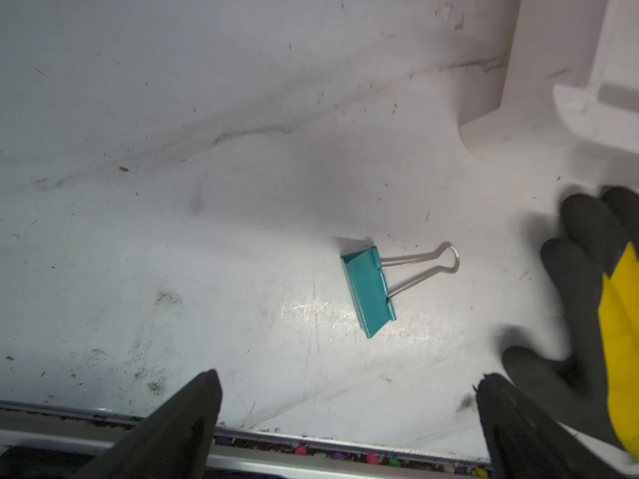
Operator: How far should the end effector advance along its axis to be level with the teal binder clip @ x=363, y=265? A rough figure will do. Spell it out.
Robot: nine centimetres
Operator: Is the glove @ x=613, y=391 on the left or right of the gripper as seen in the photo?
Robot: right
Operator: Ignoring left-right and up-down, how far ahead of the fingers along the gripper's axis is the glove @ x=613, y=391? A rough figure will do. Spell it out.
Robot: six centimetres
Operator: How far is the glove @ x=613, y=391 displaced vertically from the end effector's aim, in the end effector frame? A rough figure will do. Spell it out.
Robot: eight centimetres down
